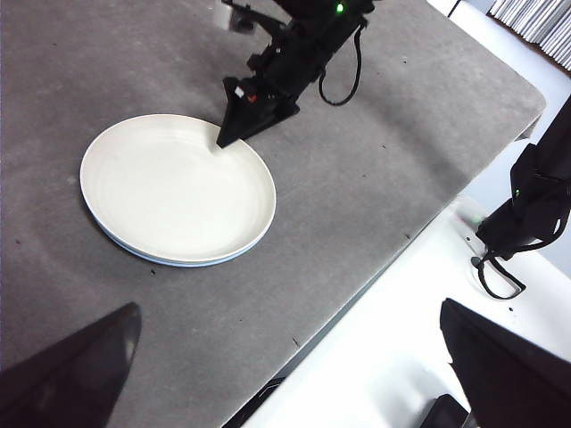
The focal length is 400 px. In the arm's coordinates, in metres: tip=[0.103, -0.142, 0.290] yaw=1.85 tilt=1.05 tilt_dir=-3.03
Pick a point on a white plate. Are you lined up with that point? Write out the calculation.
White plate: pixel (179, 200)
Where the gripper would land if lowered straight down: below the picture
Gap right in the picture ≈ -0.061 m
Gap up in the picture ≈ 0.245 m
Picture right, in the arm's axes = (cos(yaw), sin(yaw)) = (cos(1.85), sin(1.85)) = (-0.276, 0.961)
Picture up, in the arm's axes = (-sin(yaw), cos(yaw)) = (-0.961, -0.276)
Move = gap right × picture right + gap up × picture up = -0.061 × (-0.276, 0.961) + 0.245 × (-0.961, -0.276) = (-0.219, -0.126) m
Target = tip + move = (0.103, -0.142) + (-0.219, -0.126) = (-0.116, -0.268) m
Distance to move = √((-0.219)² + (-0.126)²) = 0.253 m
Lined up (within 0.02 m)? 0.253 ≥ 0.02, so no
